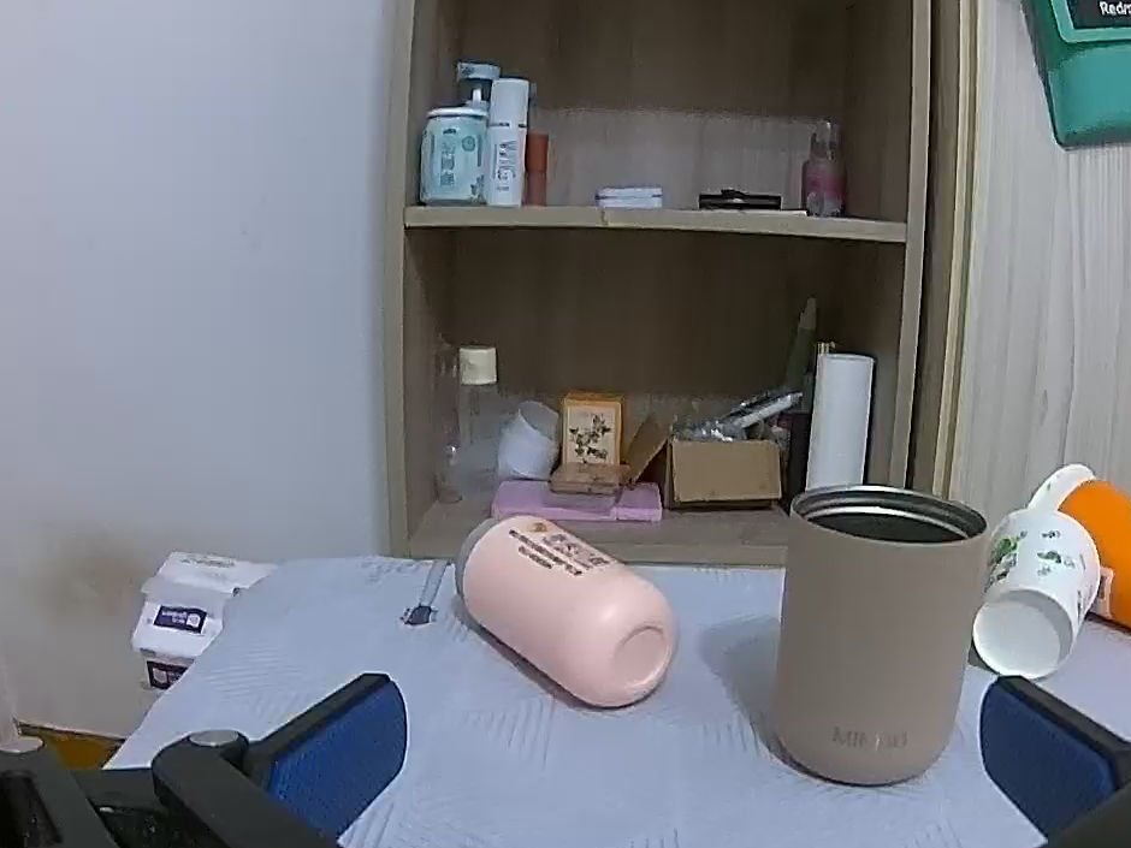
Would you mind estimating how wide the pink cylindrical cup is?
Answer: roughly 6.1 centimetres
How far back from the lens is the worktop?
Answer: roughly 30.6 centimetres
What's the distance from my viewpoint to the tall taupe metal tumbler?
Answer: roughly 31.3 centimetres
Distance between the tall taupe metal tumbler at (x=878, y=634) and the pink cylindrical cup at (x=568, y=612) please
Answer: roughly 13.4 centimetres
